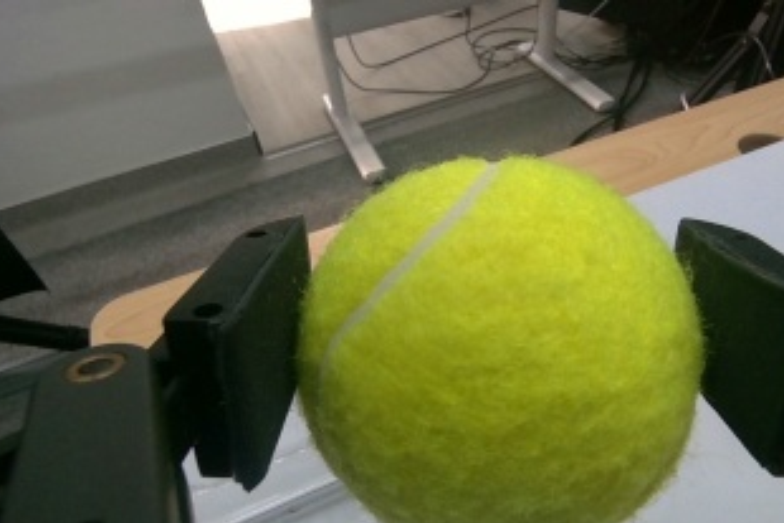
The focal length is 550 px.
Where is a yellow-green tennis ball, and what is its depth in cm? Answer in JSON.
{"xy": [502, 339], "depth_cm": 7.7}
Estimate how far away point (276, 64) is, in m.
2.140
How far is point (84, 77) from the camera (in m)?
1.398
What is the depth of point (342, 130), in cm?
171.3
